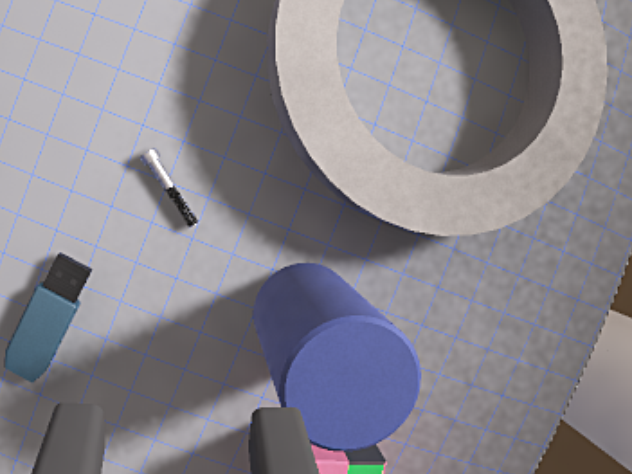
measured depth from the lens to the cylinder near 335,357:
15.4cm
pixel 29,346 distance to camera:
20.5cm
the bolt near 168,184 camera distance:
21.0cm
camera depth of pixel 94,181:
21.1cm
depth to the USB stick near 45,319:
20.5cm
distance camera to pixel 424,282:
23.5cm
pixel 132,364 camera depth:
22.1cm
